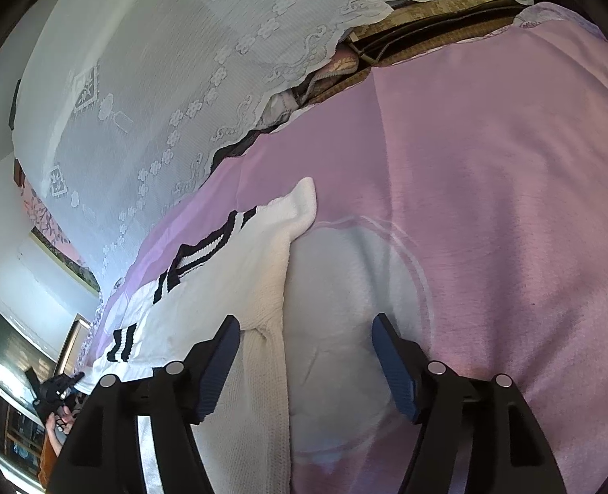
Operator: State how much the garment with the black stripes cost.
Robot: Can't tell from the photo.
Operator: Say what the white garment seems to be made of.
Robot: Knitted fabric
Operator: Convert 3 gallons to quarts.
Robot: 12 quarts
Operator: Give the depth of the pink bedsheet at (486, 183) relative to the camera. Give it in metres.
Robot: From the lens, the pink bedsheet at (486, 183) is about 0.107 m away.
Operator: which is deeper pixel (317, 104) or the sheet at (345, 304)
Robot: From the camera's viewpoint, the farther of pixel (317, 104) and the sheet at (345, 304) is pixel (317, 104).
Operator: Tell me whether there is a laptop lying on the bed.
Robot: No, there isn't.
